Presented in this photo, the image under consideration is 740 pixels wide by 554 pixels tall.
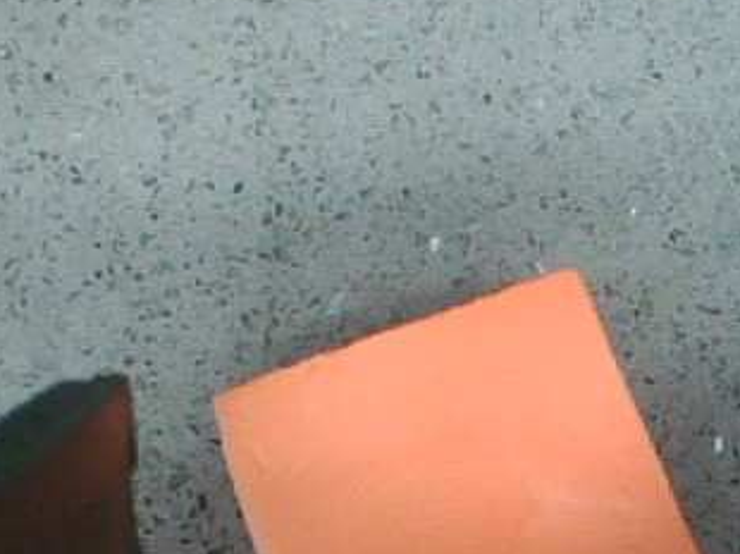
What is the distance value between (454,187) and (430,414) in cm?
8.8

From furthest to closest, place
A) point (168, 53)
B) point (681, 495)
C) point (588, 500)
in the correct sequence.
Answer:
point (168, 53) → point (681, 495) → point (588, 500)

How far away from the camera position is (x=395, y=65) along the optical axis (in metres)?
0.26

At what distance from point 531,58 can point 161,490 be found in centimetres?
12.2

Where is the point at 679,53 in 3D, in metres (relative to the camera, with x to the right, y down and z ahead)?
(0.073, -0.053, 0.268)

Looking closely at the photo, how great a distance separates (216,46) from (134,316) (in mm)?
62

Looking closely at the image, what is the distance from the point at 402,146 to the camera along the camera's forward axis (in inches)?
10.01

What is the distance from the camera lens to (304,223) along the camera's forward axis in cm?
24.7

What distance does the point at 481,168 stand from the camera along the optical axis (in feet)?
0.83

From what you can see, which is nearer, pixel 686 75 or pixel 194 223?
pixel 194 223

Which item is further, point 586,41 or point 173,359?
point 586,41

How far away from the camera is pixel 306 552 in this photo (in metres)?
0.17

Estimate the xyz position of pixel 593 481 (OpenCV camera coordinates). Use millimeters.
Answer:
(33, 30, 173)

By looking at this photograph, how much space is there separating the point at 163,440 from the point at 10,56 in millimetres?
88

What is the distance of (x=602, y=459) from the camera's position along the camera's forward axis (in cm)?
17.4

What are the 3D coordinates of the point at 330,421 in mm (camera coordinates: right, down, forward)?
(-5, 21, 173)

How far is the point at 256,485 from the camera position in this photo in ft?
0.56

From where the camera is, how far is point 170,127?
0.25m

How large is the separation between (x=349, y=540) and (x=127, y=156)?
11.2cm

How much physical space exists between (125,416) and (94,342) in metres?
0.13

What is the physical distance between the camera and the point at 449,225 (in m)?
0.25

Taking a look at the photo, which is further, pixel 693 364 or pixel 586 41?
pixel 586 41

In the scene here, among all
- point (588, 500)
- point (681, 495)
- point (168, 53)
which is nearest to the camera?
point (588, 500)
